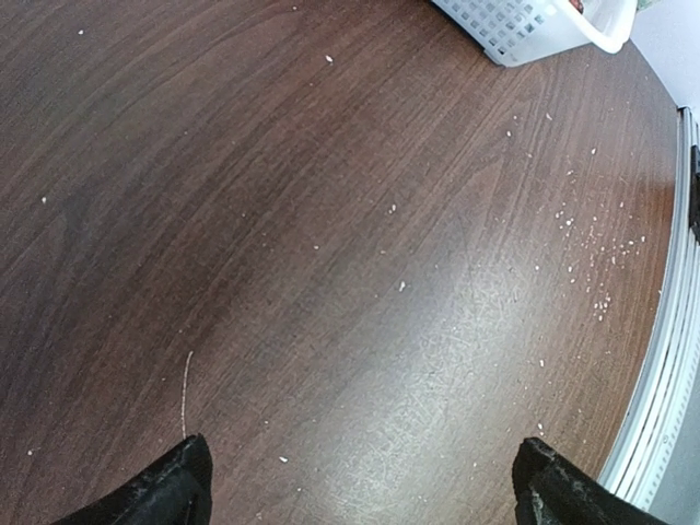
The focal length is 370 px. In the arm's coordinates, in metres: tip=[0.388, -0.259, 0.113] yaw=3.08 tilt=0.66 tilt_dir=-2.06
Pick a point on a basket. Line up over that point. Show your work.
Basket: pixel (518, 32)
Spot straight below the gripper: (303, 400)
Offset right in the picture ≈ 0.138 m
Offset up in the picture ≈ 0.254 m
Picture right, in the arm's axes = (cos(yaw), sin(yaw)) = (cos(3.08), sin(3.08)) = (-0.998, 0.062)
Picture up, in the arm's axes = (-sin(yaw), cos(yaw)) = (-0.062, -0.998)
Move = offset right × picture right + offset up × picture up = 0.138 × (-0.998, 0.062) + 0.254 × (-0.062, -0.998) = (-0.153, -0.245) m
Goal = tip + move = (0.388, -0.259) + (-0.153, -0.245) = (0.235, -0.504) m
Distance to move = √((-0.153)² + (-0.245)²) = 0.289 m
Already lined up (within 0.02 m)? 0.289 ≥ 0.02, so no
